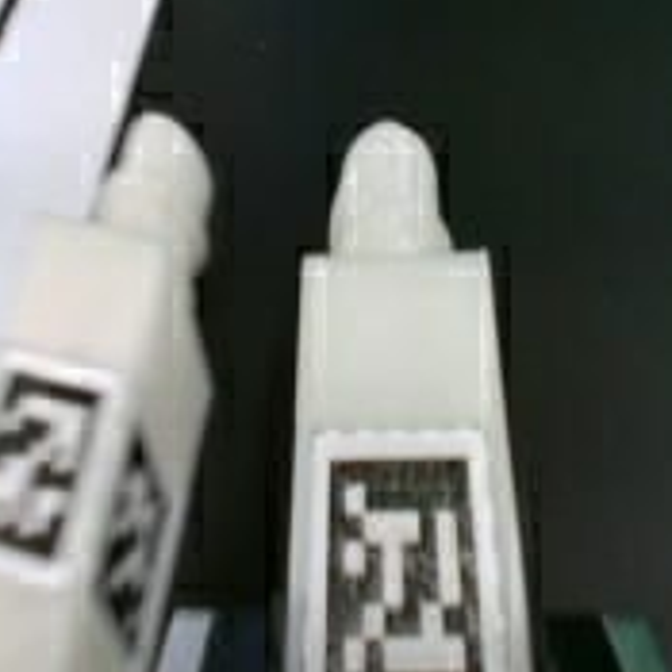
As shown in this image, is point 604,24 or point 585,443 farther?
point 604,24

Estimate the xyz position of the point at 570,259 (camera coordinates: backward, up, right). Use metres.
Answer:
(-0.156, 0.011, 0.061)

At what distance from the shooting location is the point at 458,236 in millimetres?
160

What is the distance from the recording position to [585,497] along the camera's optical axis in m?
0.132

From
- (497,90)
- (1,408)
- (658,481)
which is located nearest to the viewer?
(1,408)

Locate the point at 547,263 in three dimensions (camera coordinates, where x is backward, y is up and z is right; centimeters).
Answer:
(-15.5, 1.1, 5.5)

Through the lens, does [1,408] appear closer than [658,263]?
Yes

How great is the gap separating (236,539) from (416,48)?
10.4 centimetres

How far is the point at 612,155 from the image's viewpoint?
0.167 m

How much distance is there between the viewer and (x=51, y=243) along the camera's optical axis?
12.4cm

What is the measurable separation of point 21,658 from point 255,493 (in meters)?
0.052

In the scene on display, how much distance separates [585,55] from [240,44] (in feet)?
0.351

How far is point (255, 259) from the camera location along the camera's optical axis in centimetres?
16.1

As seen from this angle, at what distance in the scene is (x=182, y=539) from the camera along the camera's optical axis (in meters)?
0.135

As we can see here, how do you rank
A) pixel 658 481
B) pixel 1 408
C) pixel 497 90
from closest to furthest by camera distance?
pixel 1 408 → pixel 658 481 → pixel 497 90

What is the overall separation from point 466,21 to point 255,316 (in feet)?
0.294

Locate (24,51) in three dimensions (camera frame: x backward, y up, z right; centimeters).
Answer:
(-19.5, 5.0, -9.7)

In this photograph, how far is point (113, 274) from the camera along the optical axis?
0.396 ft

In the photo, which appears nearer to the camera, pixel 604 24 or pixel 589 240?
pixel 589 240

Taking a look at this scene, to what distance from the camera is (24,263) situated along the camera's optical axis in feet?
0.403

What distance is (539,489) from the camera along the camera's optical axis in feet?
0.438

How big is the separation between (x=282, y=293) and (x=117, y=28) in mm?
84

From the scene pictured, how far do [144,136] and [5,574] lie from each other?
64 mm
